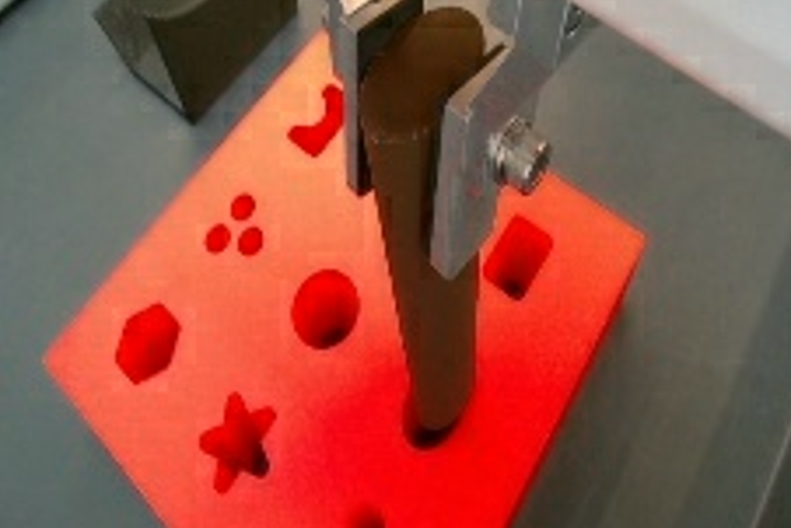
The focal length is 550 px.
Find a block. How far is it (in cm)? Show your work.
Location: (152, 421)
Endpoints: (121, 266), (517, 505)
Apparent size = √((517 - 121)² + (505 - 266)²) = 463 px
Actual size ≈ 23.0 cm
Depth = focal length · actual size / apparent size = 550 · 23.0 / 463 = 27.3 cm
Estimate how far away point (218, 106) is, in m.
0.420
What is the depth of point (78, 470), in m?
0.317
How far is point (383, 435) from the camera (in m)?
0.254
